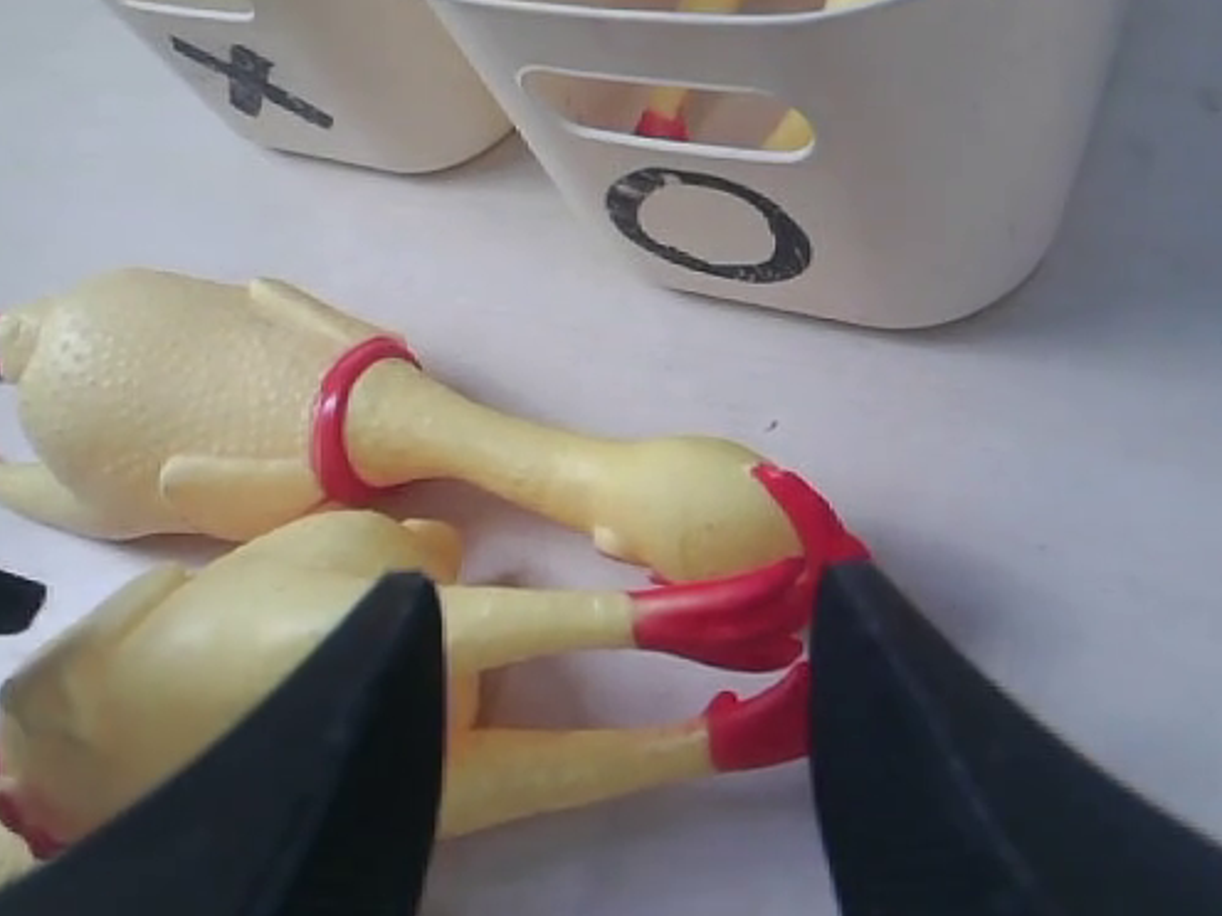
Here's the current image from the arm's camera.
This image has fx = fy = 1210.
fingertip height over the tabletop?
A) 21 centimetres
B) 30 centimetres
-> A
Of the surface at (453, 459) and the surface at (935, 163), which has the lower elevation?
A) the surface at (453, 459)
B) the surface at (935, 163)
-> A
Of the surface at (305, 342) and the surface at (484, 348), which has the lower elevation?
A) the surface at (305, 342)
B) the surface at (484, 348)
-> B
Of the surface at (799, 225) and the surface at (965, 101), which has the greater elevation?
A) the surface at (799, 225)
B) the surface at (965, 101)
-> B
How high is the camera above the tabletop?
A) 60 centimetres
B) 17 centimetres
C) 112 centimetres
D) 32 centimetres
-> D
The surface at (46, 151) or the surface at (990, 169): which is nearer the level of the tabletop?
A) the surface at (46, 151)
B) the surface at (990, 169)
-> A
